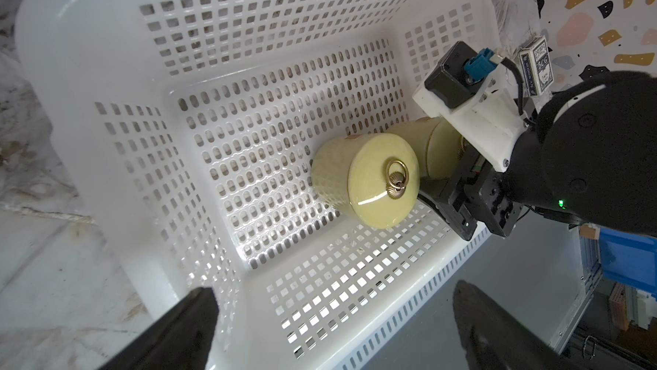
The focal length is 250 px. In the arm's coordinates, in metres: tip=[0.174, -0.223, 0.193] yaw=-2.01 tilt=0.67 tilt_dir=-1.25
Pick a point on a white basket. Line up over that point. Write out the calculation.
White basket: pixel (200, 64)
Going straight down, the gripper lands at: (248, 207)
Offset right in the picture ≈ -0.041 m
Offset up in the picture ≈ 0.117 m
Picture right, in the arm's axes = (cos(yaw), sin(yaw)) = (cos(-2.01), sin(-2.01)) = (-0.425, -0.905)
Picture up, in the arm's axes = (-sin(yaw), cos(yaw)) = (0.905, -0.425)
Move = offset right × picture right + offset up × picture up = -0.041 × (-0.425, -0.905) + 0.117 × (0.905, -0.425) = (0.123, -0.013) m
New position = tip + move = (0.174, -0.223) + (0.123, -0.013) = (0.297, -0.236) m
Distance to move = √(0.123² + (-0.013)²) = 0.124 m
Already lined up (within 0.02 m)? 0.124 ≥ 0.02, so no
